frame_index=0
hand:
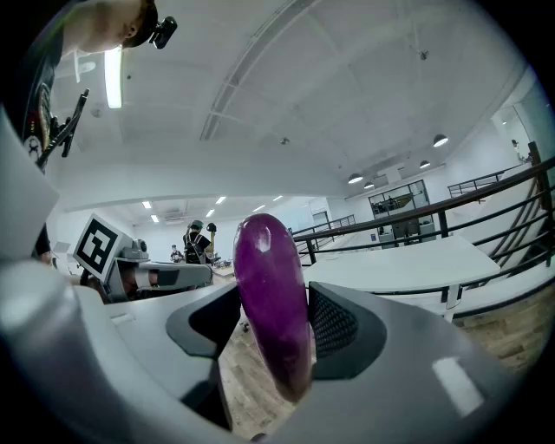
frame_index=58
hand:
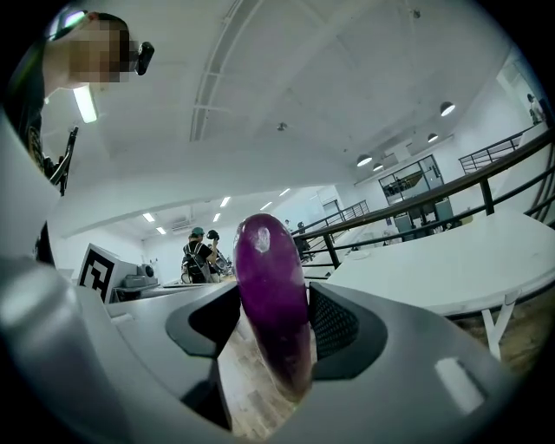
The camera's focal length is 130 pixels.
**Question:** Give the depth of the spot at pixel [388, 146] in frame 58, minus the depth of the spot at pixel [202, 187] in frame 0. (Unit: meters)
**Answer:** 2.21 m.

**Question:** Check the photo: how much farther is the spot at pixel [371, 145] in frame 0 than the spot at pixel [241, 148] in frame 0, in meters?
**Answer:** 0.78 m.

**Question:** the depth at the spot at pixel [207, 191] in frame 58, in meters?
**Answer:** 2.16 m.

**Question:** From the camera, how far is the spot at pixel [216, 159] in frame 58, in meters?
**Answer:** 2.38 m.

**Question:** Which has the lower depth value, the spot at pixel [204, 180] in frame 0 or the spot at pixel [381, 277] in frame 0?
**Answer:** The spot at pixel [381, 277] in frame 0.

